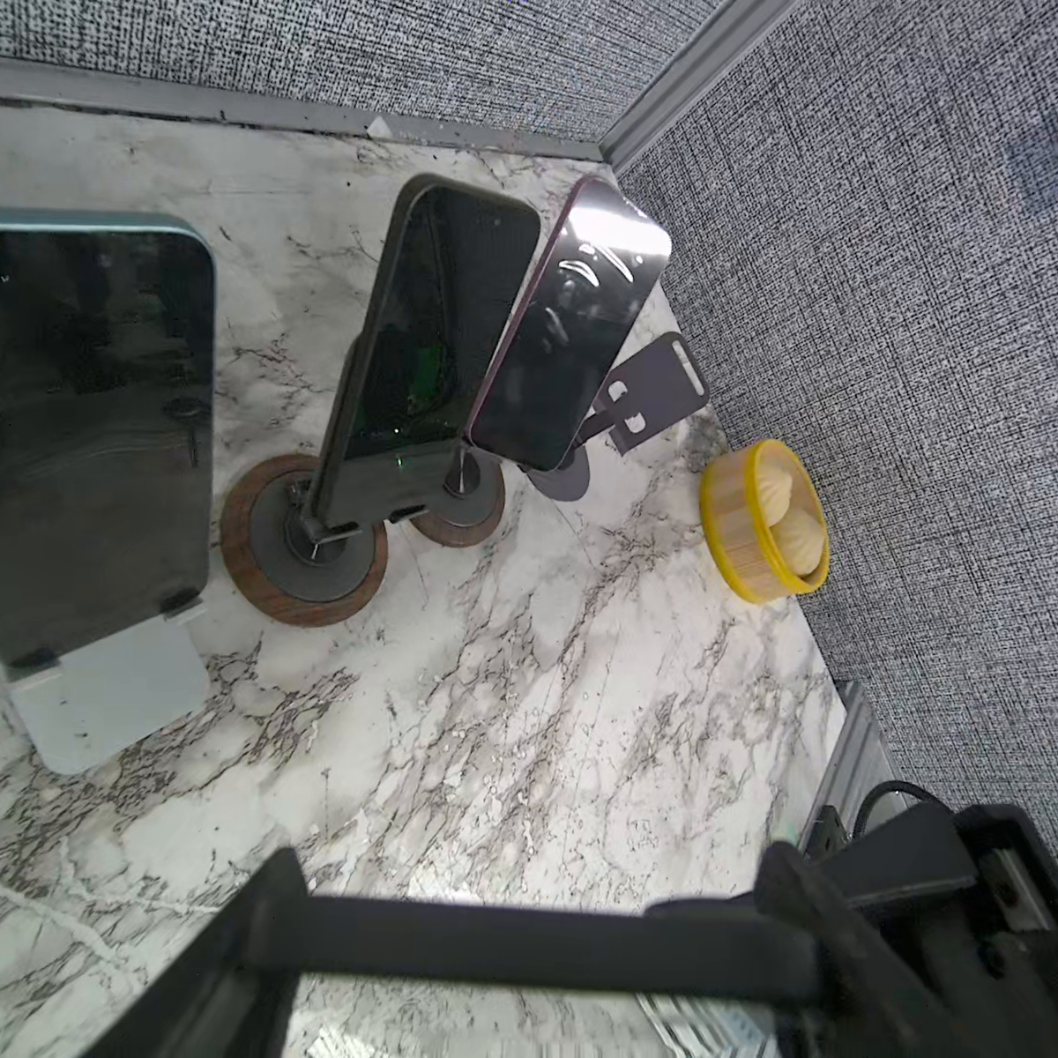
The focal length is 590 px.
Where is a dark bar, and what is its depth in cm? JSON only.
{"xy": [737, 957], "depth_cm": 6.7}
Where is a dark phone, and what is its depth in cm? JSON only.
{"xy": [460, 233], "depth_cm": 21.3}
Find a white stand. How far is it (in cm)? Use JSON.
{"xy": [120, 689], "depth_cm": 25.7}
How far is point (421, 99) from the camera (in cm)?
50.8
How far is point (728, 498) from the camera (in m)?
0.616
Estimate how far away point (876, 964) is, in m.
0.069
